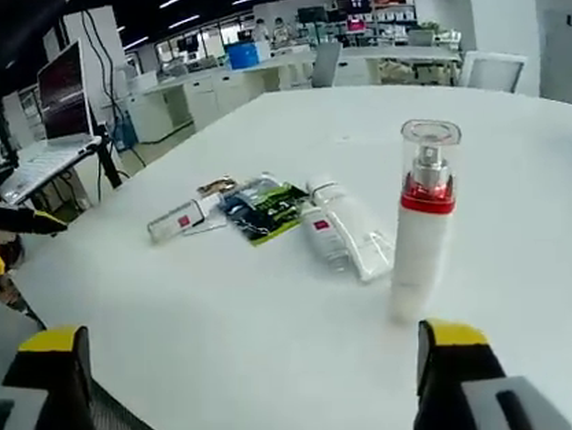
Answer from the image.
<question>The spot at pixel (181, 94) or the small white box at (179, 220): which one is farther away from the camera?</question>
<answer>The spot at pixel (181, 94).</answer>
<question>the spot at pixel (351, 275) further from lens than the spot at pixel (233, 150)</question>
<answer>No.</answer>
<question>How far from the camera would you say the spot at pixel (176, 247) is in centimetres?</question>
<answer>Approximately 37.9 cm.</answer>
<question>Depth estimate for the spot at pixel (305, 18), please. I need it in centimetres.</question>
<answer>Approximately 428.9 cm.</answer>
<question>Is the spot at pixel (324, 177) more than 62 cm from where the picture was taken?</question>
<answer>No.</answer>
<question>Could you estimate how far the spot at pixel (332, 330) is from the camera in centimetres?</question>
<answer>Approximately 24.0 cm.</answer>
